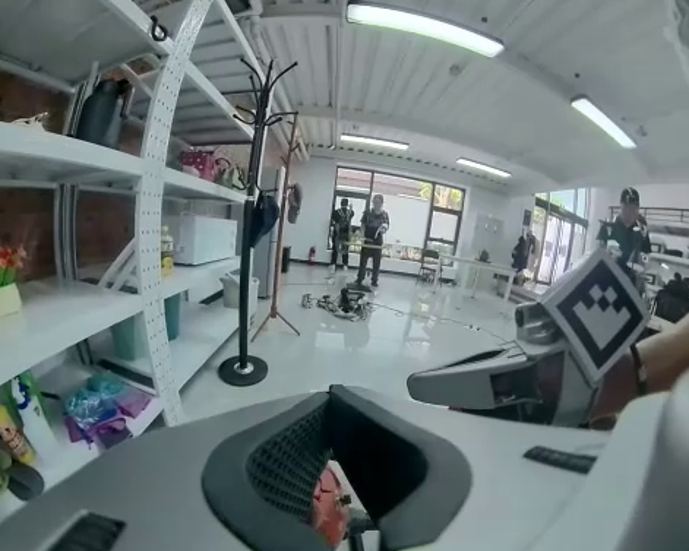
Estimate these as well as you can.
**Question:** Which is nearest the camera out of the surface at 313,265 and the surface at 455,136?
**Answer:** The surface at 455,136, by the look of it.

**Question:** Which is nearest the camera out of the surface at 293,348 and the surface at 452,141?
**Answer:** The surface at 293,348, by the look of it.

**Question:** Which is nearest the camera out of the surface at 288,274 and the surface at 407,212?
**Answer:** The surface at 288,274, by the look of it.

